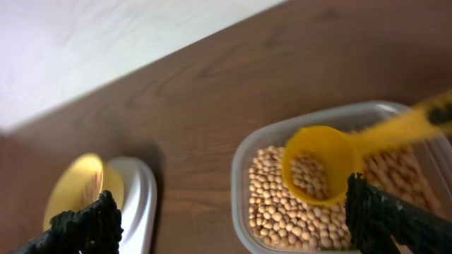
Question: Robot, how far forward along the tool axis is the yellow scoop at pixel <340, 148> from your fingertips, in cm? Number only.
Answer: 9.3

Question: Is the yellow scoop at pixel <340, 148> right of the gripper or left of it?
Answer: right

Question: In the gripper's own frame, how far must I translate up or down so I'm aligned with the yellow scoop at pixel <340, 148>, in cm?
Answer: 2.5 down

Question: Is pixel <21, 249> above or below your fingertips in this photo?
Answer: below

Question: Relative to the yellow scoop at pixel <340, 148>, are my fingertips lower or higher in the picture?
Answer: lower

